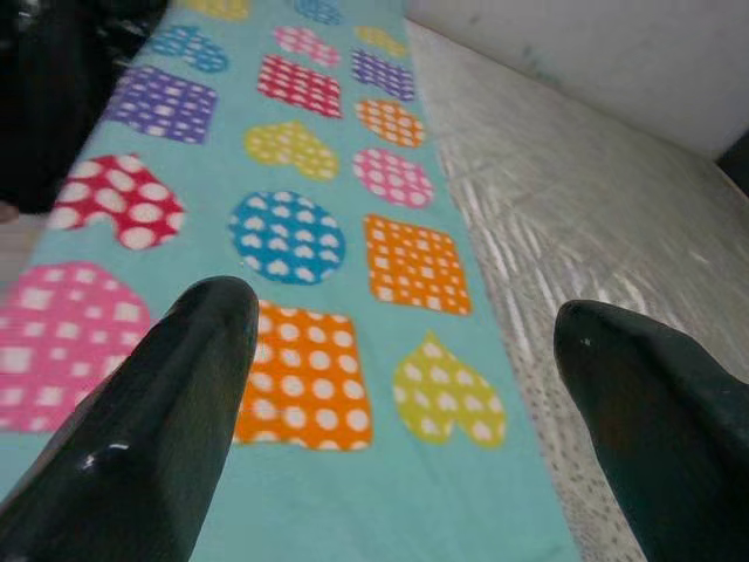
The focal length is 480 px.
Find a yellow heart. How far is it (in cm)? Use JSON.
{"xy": [440, 392], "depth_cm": 46.8}
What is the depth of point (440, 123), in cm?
89.6
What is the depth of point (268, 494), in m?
0.339
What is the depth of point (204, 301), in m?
0.086
